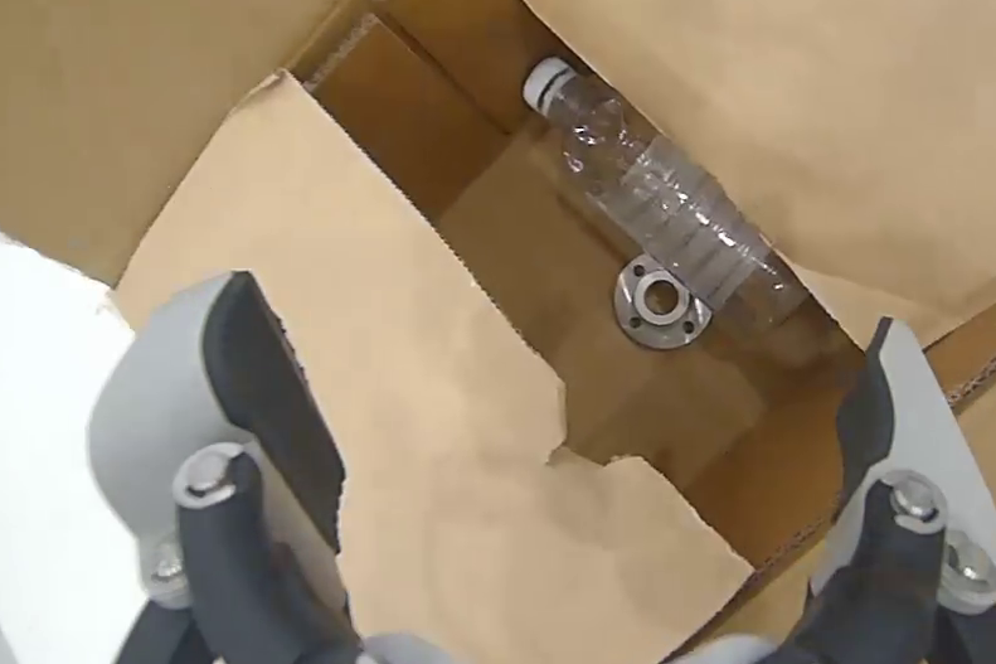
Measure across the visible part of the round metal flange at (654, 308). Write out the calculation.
Actual size ≈ 5.5 cm
Edge pixels: (618, 277), (692, 342)
Apparent size = √((692 − 618)² + (342 − 277)²) = 98 px
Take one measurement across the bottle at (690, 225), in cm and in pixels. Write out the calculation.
Actual size ≈ 19.0 cm
Edge pixels: (527, 79), (789, 314)
Apparent size = √((789 − 527)² + (314 − 79)²) = 352 px
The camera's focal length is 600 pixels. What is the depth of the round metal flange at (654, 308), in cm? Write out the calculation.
Distance = focal length × actual size / apparent size = 600 × 5.5 / 98 = 33.7 cm
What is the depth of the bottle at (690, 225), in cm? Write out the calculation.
Distance = focal length × actual size / apparent size = 600 × 19.0 / 352 = 32.4 cm
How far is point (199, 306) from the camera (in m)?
0.088
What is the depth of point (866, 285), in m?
0.226
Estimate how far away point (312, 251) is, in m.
0.211
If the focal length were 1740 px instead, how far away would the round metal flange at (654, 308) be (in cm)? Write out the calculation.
Distance = focal length × actual size / apparent size = 1740 × 5.5 / 98 = 97.7 cm
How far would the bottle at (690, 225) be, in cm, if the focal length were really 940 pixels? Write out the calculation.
Distance = focal length × actual size / apparent size = 940 × 19.0 / 352 = 50.7 cm
